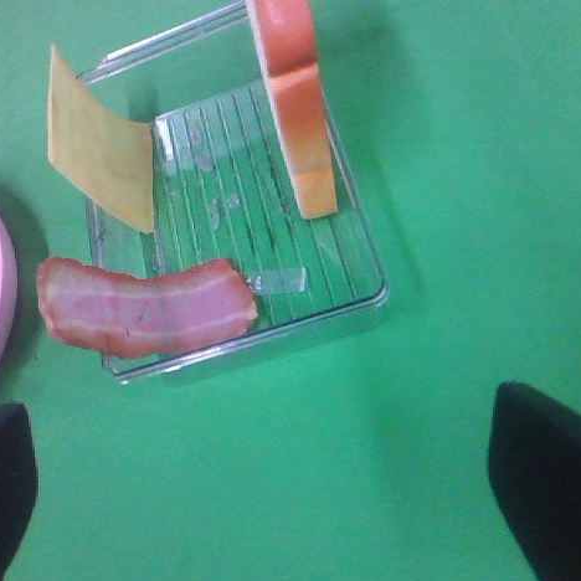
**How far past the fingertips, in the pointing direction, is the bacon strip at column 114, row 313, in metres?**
Roughly 0.168 m.

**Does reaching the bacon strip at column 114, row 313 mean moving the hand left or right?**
The answer is left.

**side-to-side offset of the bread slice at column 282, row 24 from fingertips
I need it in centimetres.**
Maybe 1.5 cm to the right.

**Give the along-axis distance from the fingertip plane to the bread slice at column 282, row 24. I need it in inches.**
Close to 5.7 in.

